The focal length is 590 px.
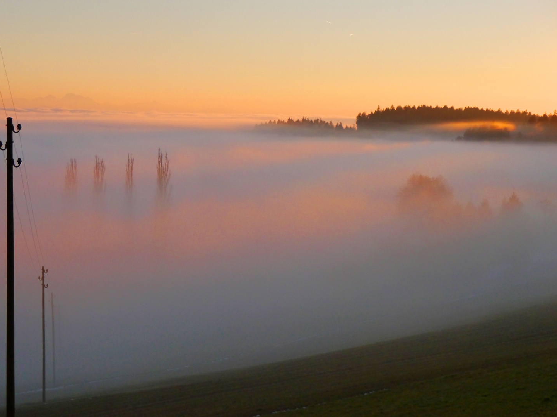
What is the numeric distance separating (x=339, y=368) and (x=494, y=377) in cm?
1394

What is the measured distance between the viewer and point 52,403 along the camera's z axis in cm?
3869

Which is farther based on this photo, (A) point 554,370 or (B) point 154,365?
(B) point 154,365

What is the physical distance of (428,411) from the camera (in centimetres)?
2316

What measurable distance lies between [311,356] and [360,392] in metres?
23.1

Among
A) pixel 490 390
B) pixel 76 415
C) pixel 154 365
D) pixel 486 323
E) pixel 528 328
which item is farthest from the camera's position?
pixel 154 365

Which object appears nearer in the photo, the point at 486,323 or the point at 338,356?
the point at 338,356

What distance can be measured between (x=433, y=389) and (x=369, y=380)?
19.0ft

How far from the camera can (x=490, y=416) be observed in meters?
21.6

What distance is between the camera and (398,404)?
81.1ft

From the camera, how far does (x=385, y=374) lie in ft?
110

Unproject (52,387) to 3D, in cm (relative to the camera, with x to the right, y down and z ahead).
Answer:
(-2378, 1883, 6109)

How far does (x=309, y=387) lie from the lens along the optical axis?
32412 millimetres

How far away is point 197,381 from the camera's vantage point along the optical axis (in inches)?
1700

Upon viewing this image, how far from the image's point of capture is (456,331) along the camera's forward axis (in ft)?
181

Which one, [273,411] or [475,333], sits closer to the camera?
[273,411]

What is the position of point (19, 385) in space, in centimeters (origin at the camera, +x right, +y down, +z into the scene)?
(-2999, 2055, 6732)

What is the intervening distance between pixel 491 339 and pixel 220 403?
23.1 meters

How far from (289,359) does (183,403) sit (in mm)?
27237

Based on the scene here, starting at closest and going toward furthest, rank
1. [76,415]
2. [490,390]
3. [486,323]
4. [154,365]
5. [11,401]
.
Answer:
[11,401]
[490,390]
[76,415]
[486,323]
[154,365]

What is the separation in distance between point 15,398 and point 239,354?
3192cm

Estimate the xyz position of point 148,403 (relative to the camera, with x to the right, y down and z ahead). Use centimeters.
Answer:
(-731, 1100, 3290)

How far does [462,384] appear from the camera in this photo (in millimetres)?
26661
